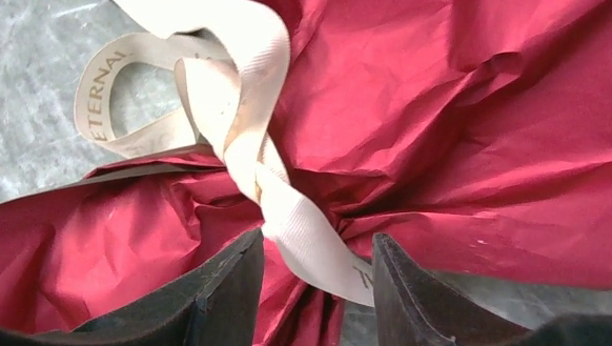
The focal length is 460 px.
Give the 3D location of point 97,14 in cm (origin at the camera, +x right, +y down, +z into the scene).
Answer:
(-12.4, -9.4, 28.1)

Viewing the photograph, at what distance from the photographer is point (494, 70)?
0.470 feet

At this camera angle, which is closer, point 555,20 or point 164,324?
point 164,324

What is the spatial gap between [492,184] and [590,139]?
34 mm

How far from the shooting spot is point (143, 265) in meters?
0.19

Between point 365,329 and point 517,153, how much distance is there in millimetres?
120

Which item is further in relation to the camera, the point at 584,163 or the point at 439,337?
the point at 584,163

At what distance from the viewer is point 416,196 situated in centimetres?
16.7

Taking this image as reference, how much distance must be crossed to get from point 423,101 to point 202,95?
0.08 m

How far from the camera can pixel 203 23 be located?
0.604 feet

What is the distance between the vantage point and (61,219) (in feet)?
0.64

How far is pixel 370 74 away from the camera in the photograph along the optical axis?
166 mm

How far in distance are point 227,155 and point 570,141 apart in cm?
11.7

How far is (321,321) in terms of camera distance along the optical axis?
0.630 feet

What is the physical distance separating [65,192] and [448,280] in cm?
17.3

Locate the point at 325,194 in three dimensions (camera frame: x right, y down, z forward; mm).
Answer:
(8, 8, 171)

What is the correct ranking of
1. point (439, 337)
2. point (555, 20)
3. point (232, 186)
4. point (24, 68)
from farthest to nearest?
point (24, 68)
point (232, 186)
point (555, 20)
point (439, 337)

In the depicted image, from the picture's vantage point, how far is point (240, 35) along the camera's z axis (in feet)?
0.55

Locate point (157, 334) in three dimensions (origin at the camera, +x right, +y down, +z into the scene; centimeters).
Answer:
(-2.2, 2.4, 6.7)

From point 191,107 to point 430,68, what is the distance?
89 millimetres

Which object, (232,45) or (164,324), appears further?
(232,45)

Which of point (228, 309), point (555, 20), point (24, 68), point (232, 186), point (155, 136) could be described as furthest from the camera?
point (24, 68)

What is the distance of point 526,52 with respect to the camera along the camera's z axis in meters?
0.14
